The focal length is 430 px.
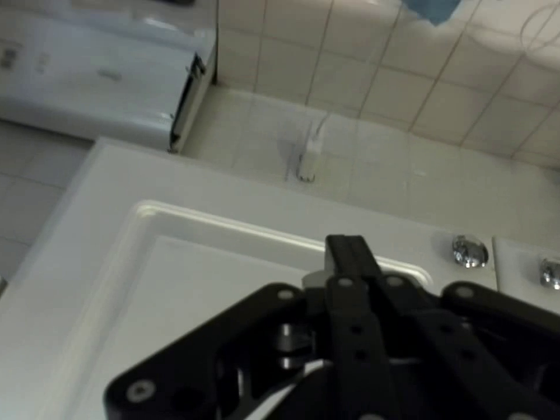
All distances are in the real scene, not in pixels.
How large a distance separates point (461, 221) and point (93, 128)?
0.70m

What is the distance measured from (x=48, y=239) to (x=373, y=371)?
303 millimetres

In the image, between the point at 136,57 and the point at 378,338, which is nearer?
the point at 378,338

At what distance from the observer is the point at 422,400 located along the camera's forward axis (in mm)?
86

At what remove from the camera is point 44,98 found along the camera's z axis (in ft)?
2.28

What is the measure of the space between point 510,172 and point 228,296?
805 millimetres

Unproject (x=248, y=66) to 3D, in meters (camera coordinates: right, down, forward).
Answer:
(-0.063, -0.289, 0.860)

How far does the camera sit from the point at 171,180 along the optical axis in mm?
366

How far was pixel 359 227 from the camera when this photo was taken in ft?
1.24

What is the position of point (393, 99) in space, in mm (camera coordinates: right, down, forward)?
(226, -221, 862)

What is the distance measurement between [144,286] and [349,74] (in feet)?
2.10

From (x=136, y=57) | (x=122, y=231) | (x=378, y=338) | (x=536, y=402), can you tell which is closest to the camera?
(x=536, y=402)

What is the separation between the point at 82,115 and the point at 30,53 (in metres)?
0.14

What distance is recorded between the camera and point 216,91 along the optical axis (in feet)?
2.98

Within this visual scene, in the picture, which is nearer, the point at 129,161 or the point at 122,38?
the point at 129,161

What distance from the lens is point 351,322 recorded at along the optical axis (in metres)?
0.10

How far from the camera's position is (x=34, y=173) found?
2.367 feet

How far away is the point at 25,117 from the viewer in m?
0.72

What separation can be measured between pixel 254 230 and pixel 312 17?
21.09 inches

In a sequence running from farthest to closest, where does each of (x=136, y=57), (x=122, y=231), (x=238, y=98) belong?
(x=238, y=98) → (x=136, y=57) → (x=122, y=231)

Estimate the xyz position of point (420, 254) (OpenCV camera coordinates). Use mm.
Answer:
(122, 38, 374)

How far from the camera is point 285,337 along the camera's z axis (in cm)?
11.9

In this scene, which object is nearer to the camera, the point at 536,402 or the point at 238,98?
the point at 536,402
